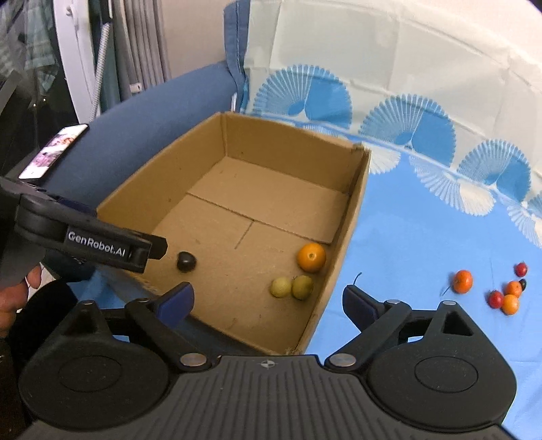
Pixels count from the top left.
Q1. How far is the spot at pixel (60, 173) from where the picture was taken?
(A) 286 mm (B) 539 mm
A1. (A) 286 mm

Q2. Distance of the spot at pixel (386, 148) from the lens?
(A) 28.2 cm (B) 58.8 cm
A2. (B) 58.8 cm

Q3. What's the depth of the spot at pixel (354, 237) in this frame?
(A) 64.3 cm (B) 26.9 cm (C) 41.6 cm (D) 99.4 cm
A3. (C) 41.6 cm

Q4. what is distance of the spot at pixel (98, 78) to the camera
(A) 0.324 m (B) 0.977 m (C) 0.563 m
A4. (C) 0.563 m

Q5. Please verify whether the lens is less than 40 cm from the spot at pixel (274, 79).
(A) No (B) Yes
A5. (A) No

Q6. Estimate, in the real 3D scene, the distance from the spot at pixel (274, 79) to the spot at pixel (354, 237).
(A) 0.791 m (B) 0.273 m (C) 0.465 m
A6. (C) 0.465 m

